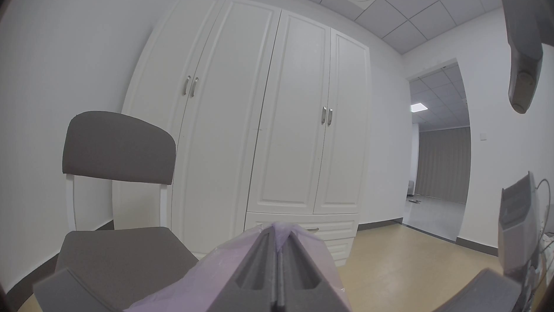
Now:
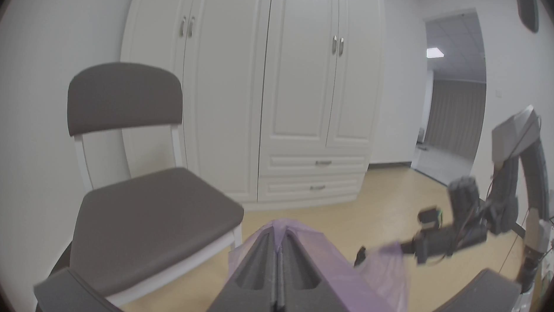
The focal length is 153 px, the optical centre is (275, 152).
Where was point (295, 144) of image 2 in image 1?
[282, 211]
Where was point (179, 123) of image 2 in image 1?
[169, 183]
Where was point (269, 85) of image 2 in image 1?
[260, 153]
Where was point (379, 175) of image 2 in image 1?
[369, 235]
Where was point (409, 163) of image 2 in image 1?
[400, 219]
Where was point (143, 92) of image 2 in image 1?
[137, 149]
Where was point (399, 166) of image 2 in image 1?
[390, 224]
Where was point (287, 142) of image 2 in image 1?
[274, 208]
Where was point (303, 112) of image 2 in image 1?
[291, 180]
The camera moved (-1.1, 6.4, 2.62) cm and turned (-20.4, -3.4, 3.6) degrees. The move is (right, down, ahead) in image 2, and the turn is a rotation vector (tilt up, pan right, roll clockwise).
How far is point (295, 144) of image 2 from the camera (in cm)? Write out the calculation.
Match in image 1: (282, 211)
Lens distortion: small
Corrected for the turn = (282, 211) rotated by (20.4, 3.4, -3.6) degrees = (292, 153)
Disparity in y = 153 - 144 = 9 px, too small to triangulate
Estimated depth ≈ 85.2 cm
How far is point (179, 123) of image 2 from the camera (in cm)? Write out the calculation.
Match in image 1: (169, 183)
Lens distortion: too large to triangulate
Estimated depth ≈ 49.8 cm
